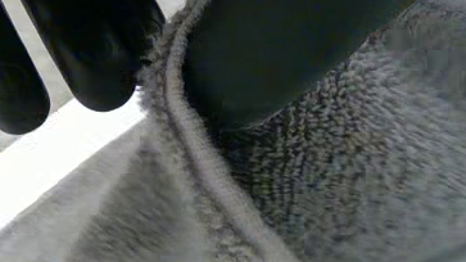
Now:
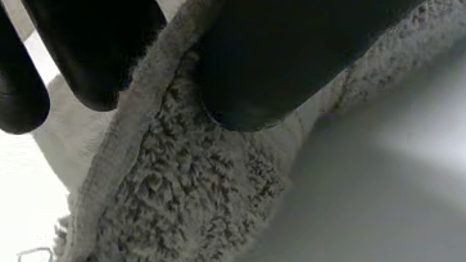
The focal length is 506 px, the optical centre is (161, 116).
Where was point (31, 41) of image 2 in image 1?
out of view
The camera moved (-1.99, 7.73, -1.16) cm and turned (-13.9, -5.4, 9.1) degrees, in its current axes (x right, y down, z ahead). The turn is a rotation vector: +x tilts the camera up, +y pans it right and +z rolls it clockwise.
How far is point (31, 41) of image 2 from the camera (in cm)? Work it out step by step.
Match in image 1: out of view, so can't triangulate
Estimated depth ~ 66.5 cm
